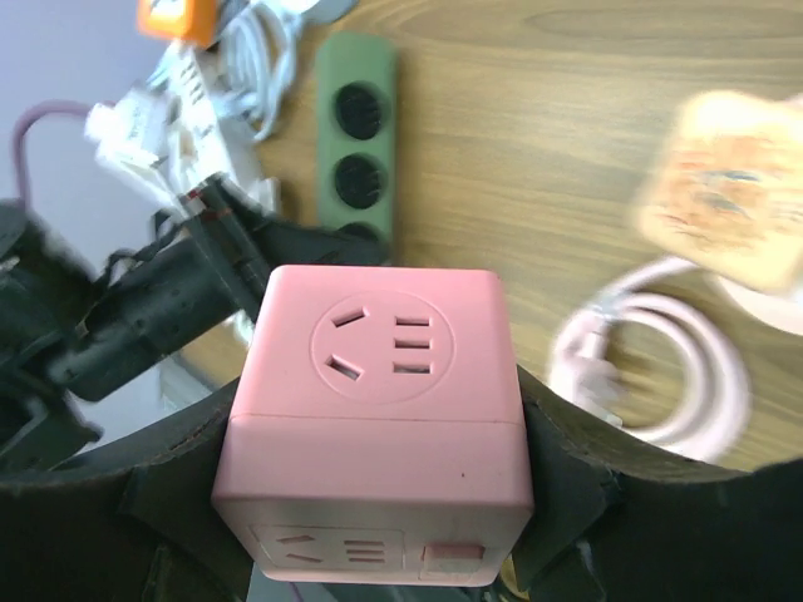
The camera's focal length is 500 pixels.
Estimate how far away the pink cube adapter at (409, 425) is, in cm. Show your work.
True span ≈ 5.9 cm
Endpoints: (229, 421), (525, 429)
Span in the image = sqrt((525 - 229)^2 + (429 - 421)^2) = 296 px
Depth = focal length * true span / span in the image = 500 * 5.9 / 296 = 10.0 cm
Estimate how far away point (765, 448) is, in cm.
24.3
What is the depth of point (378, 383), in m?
0.103
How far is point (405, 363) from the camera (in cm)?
10.7
